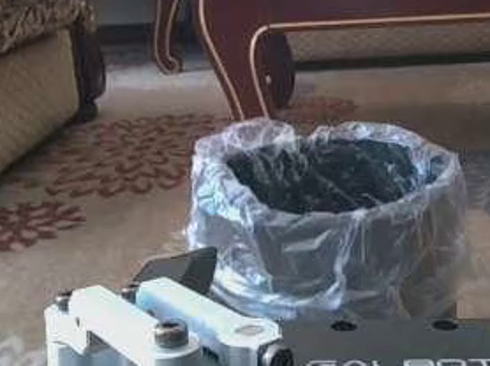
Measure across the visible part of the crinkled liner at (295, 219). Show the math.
Physical size: about 21.4 cm
Endpoints: (191, 219), (464, 219)
Size in the image = 464 - 191 = 273 px
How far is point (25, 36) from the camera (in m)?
1.317
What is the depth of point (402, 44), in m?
2.345
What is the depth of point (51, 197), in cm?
130.1
